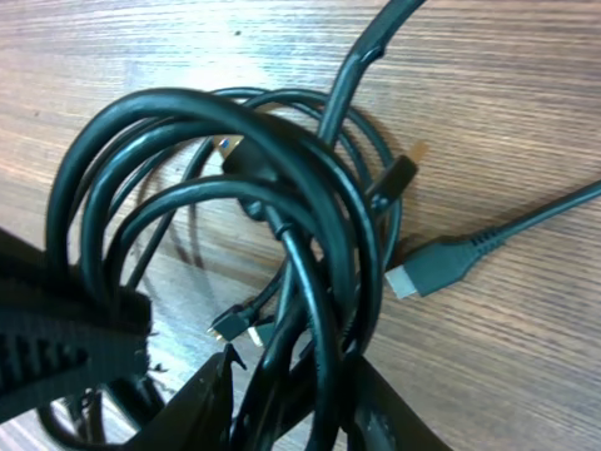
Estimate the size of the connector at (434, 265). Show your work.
Real size ≈ 5.1 cm
Edges: (392, 287), (497, 234)
Size in pixels = √((497 - 392)² + (287 - 234)²) = 118 px
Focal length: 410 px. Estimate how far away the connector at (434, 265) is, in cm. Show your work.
Distance = focal length × real size / size in pixels = 410 × 5.1 / 118 = 17.7 cm
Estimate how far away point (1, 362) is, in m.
0.11
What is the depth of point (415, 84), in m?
0.19
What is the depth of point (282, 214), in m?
0.10
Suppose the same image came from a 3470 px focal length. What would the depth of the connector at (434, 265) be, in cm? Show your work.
Distance = focal length × real size / size in pixels = 3470 × 5.1 / 118 = 150.0 cm
